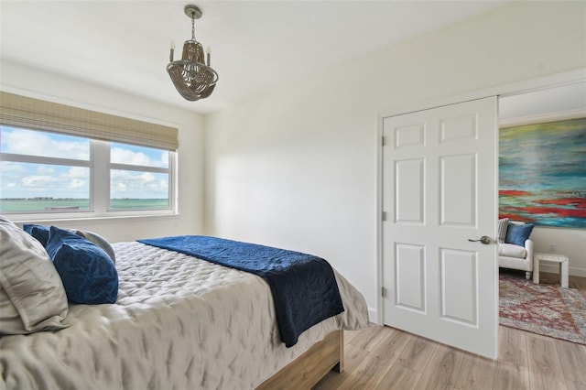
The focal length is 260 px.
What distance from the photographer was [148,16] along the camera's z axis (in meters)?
2.06

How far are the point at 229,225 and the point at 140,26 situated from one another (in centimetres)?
268

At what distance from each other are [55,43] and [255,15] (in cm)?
198

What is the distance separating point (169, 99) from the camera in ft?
12.4

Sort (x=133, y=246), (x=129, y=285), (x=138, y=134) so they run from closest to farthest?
1. (x=129, y=285)
2. (x=133, y=246)
3. (x=138, y=134)

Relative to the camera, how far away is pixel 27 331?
83 cm

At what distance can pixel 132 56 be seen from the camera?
2650mm

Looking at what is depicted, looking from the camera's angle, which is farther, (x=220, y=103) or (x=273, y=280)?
(x=220, y=103)

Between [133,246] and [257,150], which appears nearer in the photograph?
[133,246]

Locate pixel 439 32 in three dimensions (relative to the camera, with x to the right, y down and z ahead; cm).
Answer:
(127, -141, 222)

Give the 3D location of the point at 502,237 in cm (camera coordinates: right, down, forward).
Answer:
(339, 69, 416)

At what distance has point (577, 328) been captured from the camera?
238 centimetres

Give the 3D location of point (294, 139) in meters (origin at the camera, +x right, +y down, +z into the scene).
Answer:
(0.02, -0.70, 3.24)

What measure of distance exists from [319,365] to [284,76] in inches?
115

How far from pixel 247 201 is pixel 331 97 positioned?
1.86m

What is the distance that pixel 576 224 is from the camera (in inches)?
153

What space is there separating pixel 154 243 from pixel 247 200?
163cm

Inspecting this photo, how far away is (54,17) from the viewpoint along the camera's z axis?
209 cm

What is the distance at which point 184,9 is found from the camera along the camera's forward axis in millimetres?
1970

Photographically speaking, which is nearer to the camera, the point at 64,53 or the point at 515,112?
the point at 64,53

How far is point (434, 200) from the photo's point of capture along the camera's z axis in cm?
224

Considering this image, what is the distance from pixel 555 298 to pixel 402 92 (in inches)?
122

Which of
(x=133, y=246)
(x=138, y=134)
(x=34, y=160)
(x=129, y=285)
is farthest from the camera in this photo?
(x=138, y=134)
